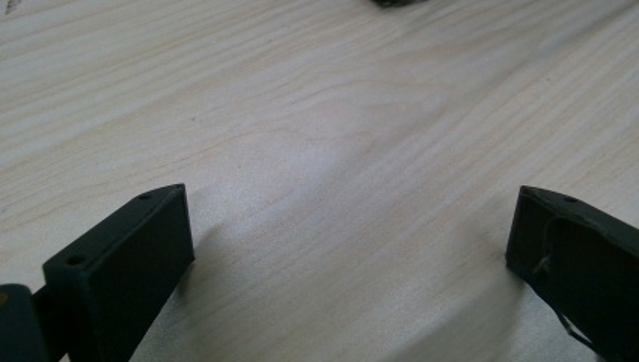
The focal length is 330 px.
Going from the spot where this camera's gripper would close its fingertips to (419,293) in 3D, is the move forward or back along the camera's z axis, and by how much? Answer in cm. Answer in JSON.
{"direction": "back", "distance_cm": 2.0}

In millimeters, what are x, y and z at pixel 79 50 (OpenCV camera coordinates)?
(-103, -56, 139)

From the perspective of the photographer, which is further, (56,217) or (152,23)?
(152,23)

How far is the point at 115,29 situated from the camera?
14.4cm

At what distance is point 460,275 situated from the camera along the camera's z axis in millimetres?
96

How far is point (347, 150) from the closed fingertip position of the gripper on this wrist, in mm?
18

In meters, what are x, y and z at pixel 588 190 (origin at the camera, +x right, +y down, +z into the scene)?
(0.088, 0.003, 0.107)

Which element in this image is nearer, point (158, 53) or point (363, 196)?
point (363, 196)

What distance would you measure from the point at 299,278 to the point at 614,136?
4.77 inches

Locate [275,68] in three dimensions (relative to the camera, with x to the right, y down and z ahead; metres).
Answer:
(-0.018, -0.046, 0.132)

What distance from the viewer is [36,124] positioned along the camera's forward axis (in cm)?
12.2

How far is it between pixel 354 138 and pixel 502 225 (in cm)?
5.6

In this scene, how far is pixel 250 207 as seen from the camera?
0.106 meters

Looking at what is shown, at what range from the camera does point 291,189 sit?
4.28 inches

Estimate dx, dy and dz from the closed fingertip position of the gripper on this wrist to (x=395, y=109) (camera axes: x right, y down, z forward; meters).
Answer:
(0.019, -0.034, 0.009)

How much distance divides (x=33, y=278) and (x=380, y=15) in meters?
0.159

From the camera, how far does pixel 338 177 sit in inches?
4.34

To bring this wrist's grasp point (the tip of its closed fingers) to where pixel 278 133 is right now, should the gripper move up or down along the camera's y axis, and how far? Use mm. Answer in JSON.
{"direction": "up", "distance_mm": 25}

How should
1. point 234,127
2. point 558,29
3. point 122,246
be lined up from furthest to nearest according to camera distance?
point 558,29 > point 234,127 > point 122,246

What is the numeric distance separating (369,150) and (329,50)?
5.1 cm

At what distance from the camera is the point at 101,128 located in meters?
0.120

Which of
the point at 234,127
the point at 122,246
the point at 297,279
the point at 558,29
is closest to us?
the point at 122,246

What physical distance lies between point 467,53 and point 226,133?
0.337ft

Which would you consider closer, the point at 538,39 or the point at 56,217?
the point at 56,217

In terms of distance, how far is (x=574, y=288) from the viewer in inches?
2.58

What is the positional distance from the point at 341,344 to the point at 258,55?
0.112m

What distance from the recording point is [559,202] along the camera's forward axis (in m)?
0.071
